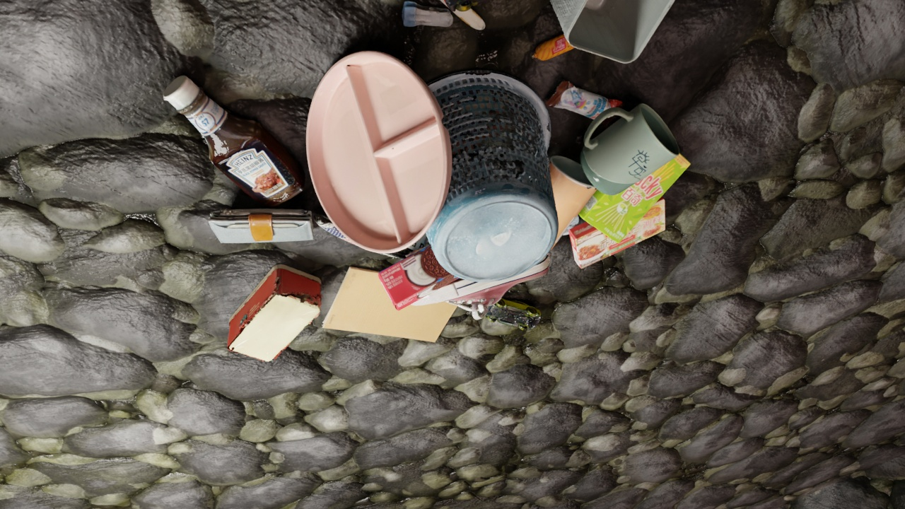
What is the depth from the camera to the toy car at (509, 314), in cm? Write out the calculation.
Edge pixels: (488, 306), (539, 321)
True size across the line of sight ≈ 9.4 cm
Size in the image = √((539 − 488)² + (321 − 306)²) = 53 px
Focal length ≈ 650 px
Distance = focal length × true size ÷ size in the image = 650 × 9.4 ÷ 53 = 115.3 cm
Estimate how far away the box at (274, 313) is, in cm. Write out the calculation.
Edge pixels: (309, 274), (242, 354)
True size across the line of sight ≈ 16.5 cm
Size in the image = √((309 − 242)² + (354 − 274)²) = 104 px
Distance = focal length × true size ÷ size in the image = 650 × 16.5 ÷ 104 = 103.1 cm
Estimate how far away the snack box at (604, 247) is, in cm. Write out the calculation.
Edge pixels: (571, 250), (665, 207)
True size across the line of sight ≈ 16.1 cm
Size in the image = √((665 − 571)² + (250 − 207)²) = 103 px
Distance = focal length × true size ÷ size in the image = 650 × 16.1 ÷ 103 = 101.6 cm
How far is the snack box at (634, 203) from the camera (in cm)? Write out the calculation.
Edge pixels: (679, 154), (605, 235)
True size across the line of sight ≈ 16.1 cm
Size in the image = √((679 − 605)² + (235 − 154)²) = 110 px
Distance = focal length × true size ÷ size in the image = 650 × 16.1 ÷ 110 = 95.1 cm
